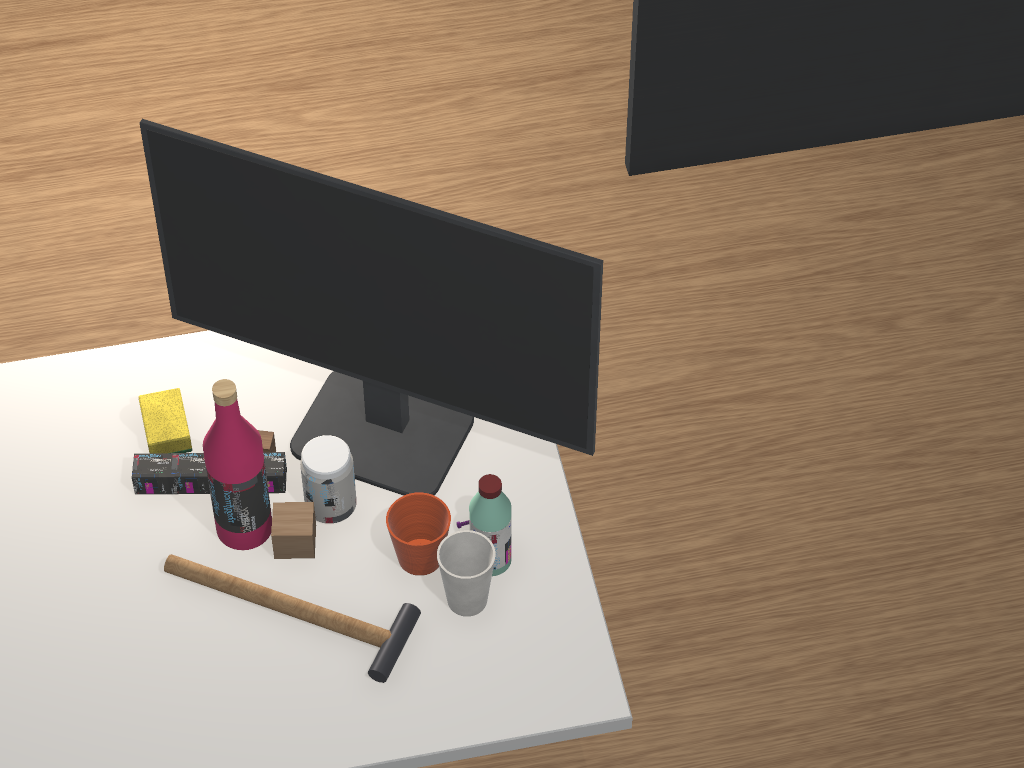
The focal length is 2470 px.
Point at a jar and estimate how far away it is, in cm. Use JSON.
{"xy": [328, 478], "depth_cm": 323.8}
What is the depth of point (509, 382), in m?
3.198
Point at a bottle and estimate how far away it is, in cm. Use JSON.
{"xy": [493, 519], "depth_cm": 317.1}
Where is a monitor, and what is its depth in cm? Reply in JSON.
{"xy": [379, 306], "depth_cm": 318.5}
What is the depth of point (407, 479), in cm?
335.4
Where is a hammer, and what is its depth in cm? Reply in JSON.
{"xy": [308, 612], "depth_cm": 320.5}
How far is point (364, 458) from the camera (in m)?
3.376
